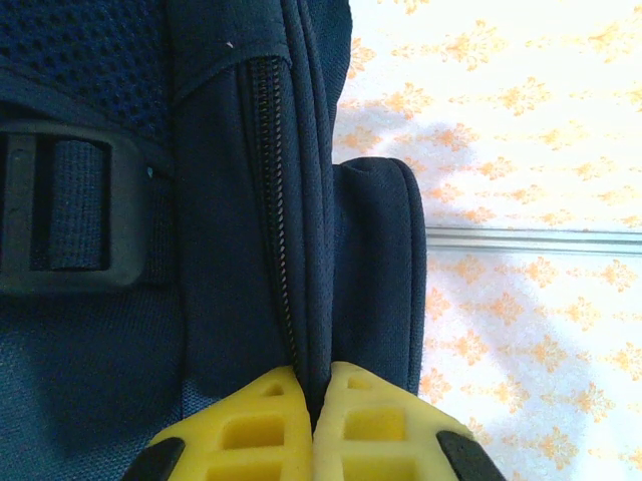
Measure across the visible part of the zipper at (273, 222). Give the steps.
Physical size ≈ 5.4 cm
Opposite edges: (264, 57), (280, 324)
Size in the image = sqrt((280 - 264)^2 + (324 - 57)^2) = 267 px
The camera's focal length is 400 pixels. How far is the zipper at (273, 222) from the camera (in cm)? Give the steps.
Depth = focal length * physical size / size in the image = 400 * 5.4 / 267 = 8.1 cm
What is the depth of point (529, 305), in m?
0.69
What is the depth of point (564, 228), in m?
0.70
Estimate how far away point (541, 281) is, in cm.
70.2
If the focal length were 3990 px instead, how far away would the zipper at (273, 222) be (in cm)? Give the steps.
Depth = focal length * physical size / size in the image = 3990 * 5.4 / 267 = 80.7 cm
